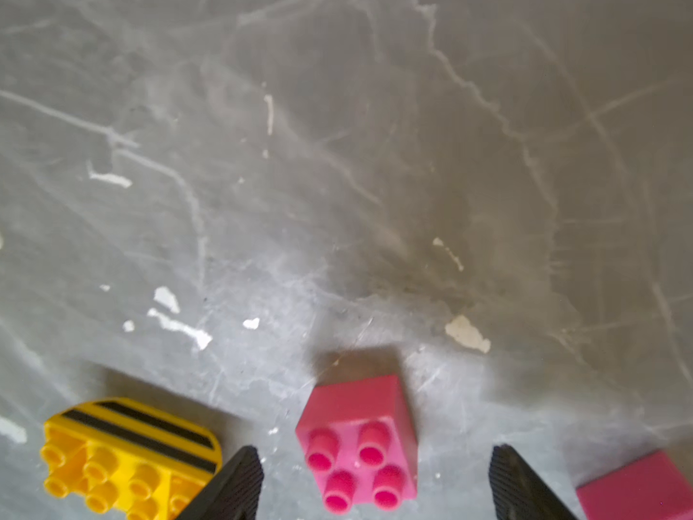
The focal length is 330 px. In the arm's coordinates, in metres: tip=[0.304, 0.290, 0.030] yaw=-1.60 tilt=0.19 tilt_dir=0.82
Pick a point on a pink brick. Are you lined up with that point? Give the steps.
Pink brick: at (358, 459)
Where the gripper would land: (372, 464)
Offset right in the picture ≈ -0.004 m
Offset up in the picture ≈ 0.001 m
Picture right, in the arm's axes = (cos(yaw), sin(yaw)) = (cos(-1.60), sin(-1.60)) = (-0.029, -1.000)
Picture up, in the arm's axes = (-sin(yaw), cos(yaw)) = (1.000, -0.029)
Move = offset right · picture right + offset up · picture up = -0.004 · (-0.029, -1.000) + 0.001 · (1.000, -0.029) = (0.001, 0.004) m
New position = tip + move = (0.304, 0.290) + (0.001, 0.004) = (0.305, 0.294) m
Distance to move = √(0.001² + 0.004²) = 0.004 m
Lined up (within 0.02 m)? 0.004 < 0.02, so yes
